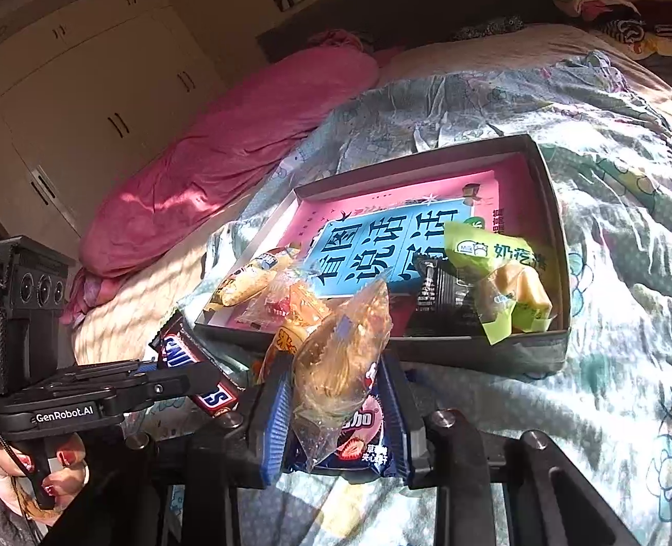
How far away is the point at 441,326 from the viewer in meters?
0.170

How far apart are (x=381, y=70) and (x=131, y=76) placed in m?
2.100

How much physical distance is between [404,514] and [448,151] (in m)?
0.314

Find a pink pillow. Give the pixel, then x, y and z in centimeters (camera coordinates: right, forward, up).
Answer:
[218, 159], at (-28.2, 69.2, 27.5)

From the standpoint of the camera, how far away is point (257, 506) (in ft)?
0.524

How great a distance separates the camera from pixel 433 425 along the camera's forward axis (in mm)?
75

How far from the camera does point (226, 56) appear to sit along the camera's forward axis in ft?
7.500

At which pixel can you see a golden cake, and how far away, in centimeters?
(342, 354), 10.1 centimeters

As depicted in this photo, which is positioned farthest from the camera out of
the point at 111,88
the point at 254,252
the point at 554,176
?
the point at 111,88

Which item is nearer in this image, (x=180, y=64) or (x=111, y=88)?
(x=111, y=88)

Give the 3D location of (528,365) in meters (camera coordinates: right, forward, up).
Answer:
(0.101, 0.139, -0.048)

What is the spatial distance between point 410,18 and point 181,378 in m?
2.150

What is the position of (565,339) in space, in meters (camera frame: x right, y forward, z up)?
(0.106, 0.116, -0.030)

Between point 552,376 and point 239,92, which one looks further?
point 239,92

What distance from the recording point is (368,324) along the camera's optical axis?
10.4 centimetres

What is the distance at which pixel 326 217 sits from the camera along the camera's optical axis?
0.371 metres

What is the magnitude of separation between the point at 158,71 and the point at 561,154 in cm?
298.1

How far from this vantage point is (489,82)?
1.417 ft

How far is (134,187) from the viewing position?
0.682 metres

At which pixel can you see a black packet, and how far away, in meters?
(437, 292), 0.176 meters
